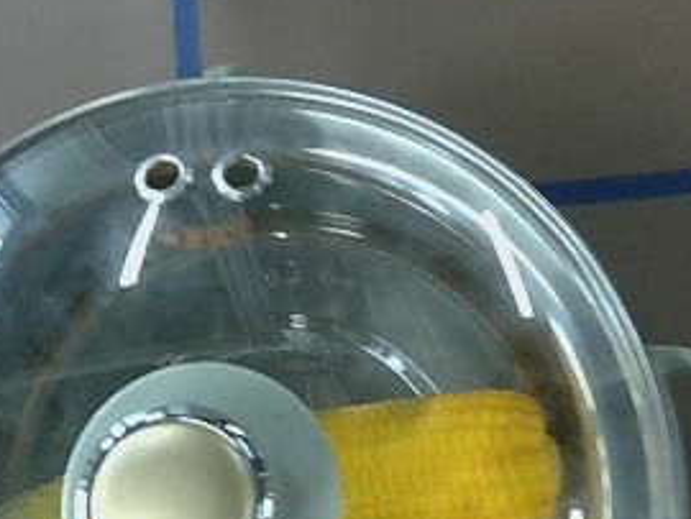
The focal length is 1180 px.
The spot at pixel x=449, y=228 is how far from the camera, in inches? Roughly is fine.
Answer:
13 in.
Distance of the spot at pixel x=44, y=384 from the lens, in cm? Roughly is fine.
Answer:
36 cm.
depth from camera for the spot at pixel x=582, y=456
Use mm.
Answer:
338 mm.
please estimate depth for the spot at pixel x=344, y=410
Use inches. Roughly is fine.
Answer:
14 in.
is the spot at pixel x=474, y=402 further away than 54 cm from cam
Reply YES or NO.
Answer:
NO.
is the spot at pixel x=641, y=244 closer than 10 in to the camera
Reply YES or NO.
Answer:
NO.
